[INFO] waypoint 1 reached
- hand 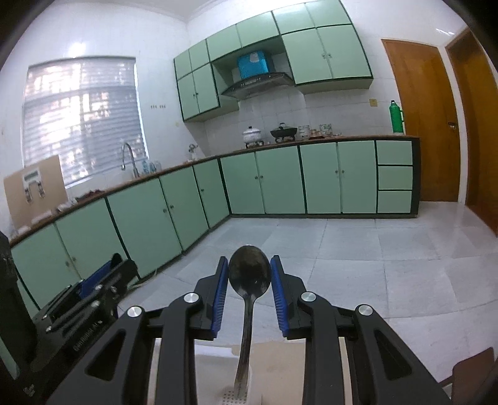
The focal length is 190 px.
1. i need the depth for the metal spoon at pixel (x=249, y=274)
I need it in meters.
0.11 metres.
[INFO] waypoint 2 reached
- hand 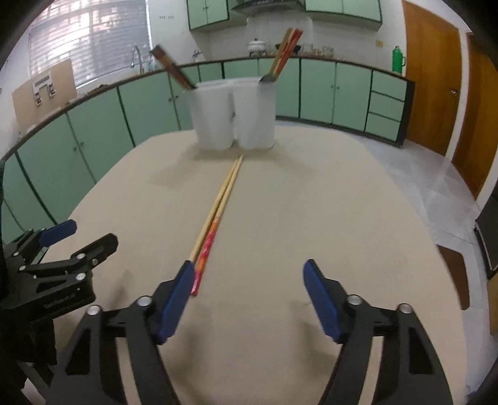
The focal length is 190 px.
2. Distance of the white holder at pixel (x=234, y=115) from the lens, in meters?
0.29 metres.
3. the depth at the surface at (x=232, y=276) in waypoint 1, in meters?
0.12 metres.
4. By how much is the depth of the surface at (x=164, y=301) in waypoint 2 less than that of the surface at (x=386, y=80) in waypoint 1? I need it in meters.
1.29 metres.
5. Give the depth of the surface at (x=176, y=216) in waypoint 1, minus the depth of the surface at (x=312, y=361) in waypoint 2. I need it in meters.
1.50 metres.
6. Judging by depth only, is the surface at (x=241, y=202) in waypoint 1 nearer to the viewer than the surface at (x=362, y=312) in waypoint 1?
Nope.
